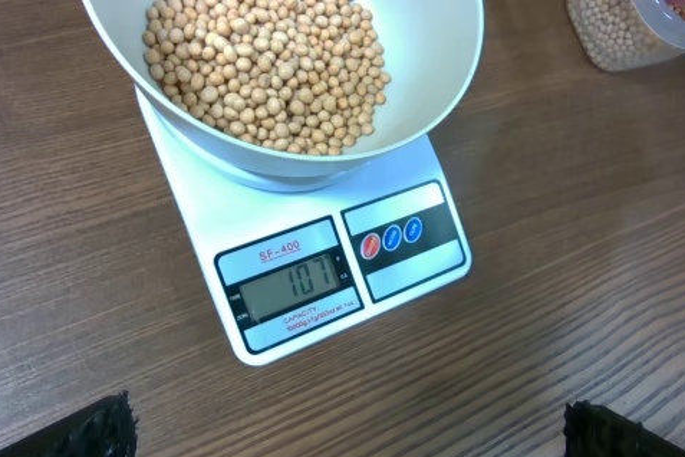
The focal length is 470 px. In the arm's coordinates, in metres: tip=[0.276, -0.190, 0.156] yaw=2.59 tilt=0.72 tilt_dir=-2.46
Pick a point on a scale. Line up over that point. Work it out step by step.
Scale: pixel (323, 249)
Spot straight below the gripper: (272, 385)
Error right in the image: about 0.022 m
Error up in the image: about 0.073 m
Image right, in the arm's axes = (cos(yaw), sin(yaw)) = (cos(2.59), sin(2.59)) = (-0.852, 0.524)
Image up, in the arm's axes = (-sin(yaw), cos(yaw)) = (-0.524, -0.852)
Move = error right * image right + error up * image up = 0.022 * (-0.852, 0.524) + 0.073 * (-0.524, -0.852) = (-0.057, -0.051) m
New position = tip + move = (0.276, -0.190) + (-0.057, -0.051) = (0.219, -0.241) m
Distance to move = sqrt((-0.057)^2 + (-0.051)^2) = 0.076 m
Lined up before moving (within 0.02 m)? 0.076 >= 0.02, so no
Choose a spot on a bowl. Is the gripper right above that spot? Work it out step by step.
Bowl: pixel (428, 29)
Spot straight below the gripper: (272, 385)
Error right in the image: about 0.064 m
Error up in the image: about 0.183 m
Image right, in the arm's axes = (cos(yaw), sin(yaw)) = (cos(2.59), sin(2.59)) = (-0.852, 0.524)
Image up, in the arm's axes = (-sin(yaw), cos(yaw)) = (-0.524, -0.852)
Move = error right * image right + error up * image up = 0.064 * (-0.852, 0.524) + 0.183 * (-0.524, -0.852) = (-0.150, -0.122) m
New position = tip + move = (0.276, -0.190) + (-0.150, -0.122) = (0.126, -0.312) m
Distance to move = sqrt((-0.150)^2 + (-0.122)^2) = 0.193 m
Lined up (within 0.02 m)? 0.193 >= 0.02, so no
